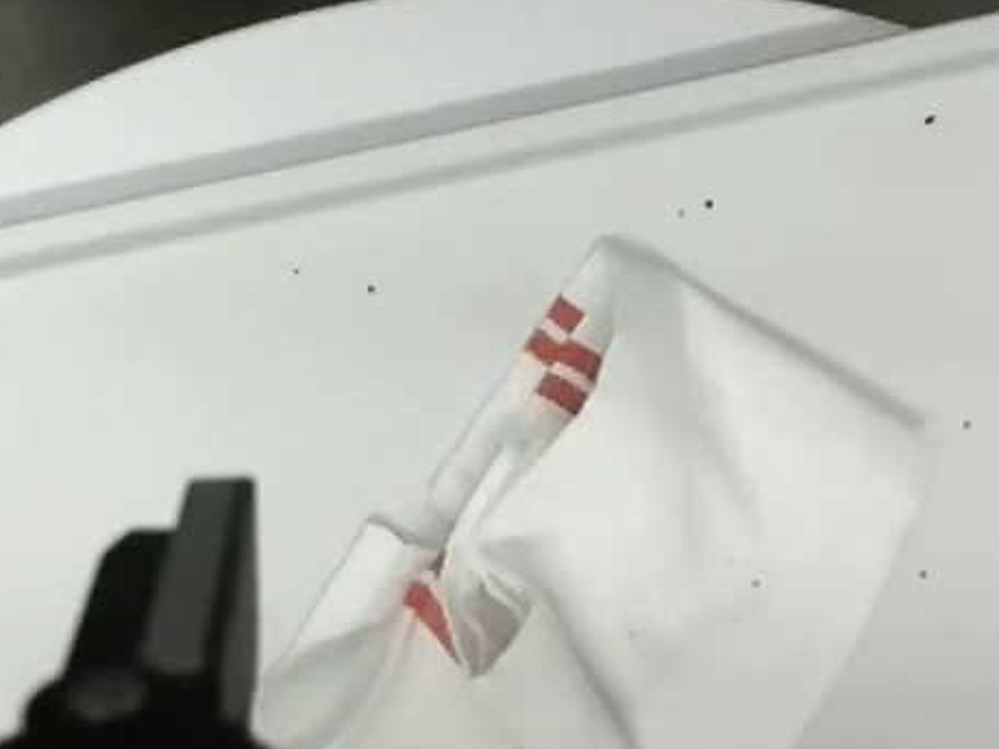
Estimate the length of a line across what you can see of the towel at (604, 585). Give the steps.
True size ~ 16.4 cm
Edge pixels: (438, 472), (806, 724)
Apparent size = sqrt((806 - 438)**2 + (724 - 472)**2) = 446 px
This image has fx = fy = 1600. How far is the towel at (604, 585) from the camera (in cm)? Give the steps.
Depth = focal length * true size / apparent size = 1600 * 16.4 / 446 = 58.8 cm
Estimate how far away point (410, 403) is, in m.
0.597
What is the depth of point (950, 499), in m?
0.606
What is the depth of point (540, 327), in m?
0.595
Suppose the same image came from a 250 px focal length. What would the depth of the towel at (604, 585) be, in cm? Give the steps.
Depth = focal length * true size / apparent size = 250 * 16.4 / 446 = 9.2 cm
